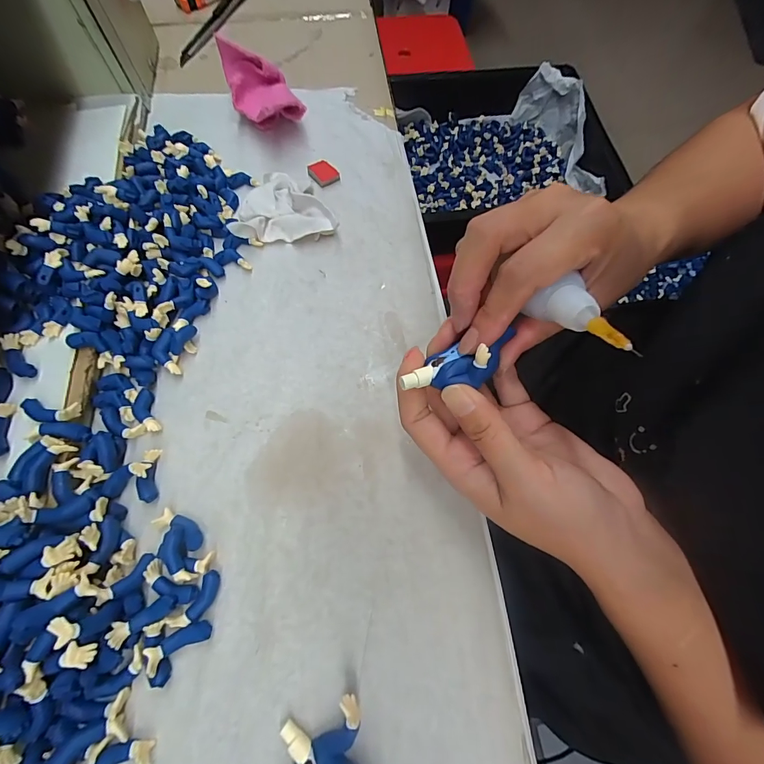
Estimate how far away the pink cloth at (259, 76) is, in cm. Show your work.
Edge pixels: (218, 35), (277, 120)
Physical span: about 8.9 cm
Span in the image = sqrt((277 - 218)^2 + (120 - 35)^2) = 103 px
Focal length: about 380 px
Depth = focal length * physical span / span in the image = 380 * 8.9 / 103 = 32.8 cm
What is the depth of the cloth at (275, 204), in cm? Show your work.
Edge pixels: (226, 225), (337, 225)
Physical span: about 8.5 cm
Span in the image = 337 - 226 = 111 px
Depth = focal length * physical span / span in the image = 380 * 8.5 / 111 = 29.1 cm
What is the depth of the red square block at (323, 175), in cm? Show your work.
Edge pixels: (311, 178), (335, 167)
Physical span: about 2.1 cm
Span in the image = sqrt((335 - 311)^2 + (178 - 167)^2) = 26 px
Depth = focal length * physical span / span in the image = 380 * 2.1 / 26 = 30.7 cm
